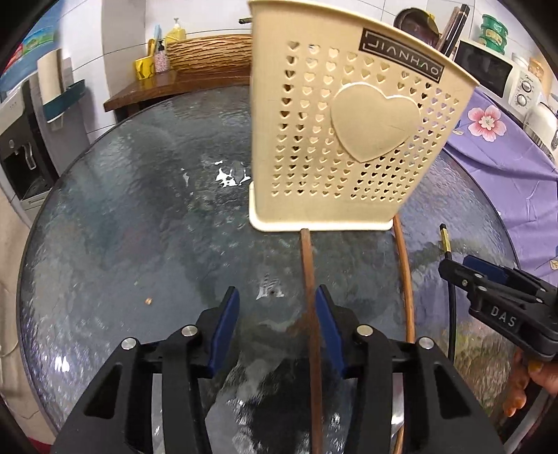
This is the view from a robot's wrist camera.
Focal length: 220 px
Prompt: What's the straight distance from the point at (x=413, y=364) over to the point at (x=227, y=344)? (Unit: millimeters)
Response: 81mm

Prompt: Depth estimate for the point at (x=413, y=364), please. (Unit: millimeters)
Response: 60mm

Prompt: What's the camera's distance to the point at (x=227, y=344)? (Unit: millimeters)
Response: 88mm

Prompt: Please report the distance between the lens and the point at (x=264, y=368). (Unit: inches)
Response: 4.3in

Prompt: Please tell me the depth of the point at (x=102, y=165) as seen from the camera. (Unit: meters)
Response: 0.213m

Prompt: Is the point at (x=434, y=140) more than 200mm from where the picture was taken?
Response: Nope

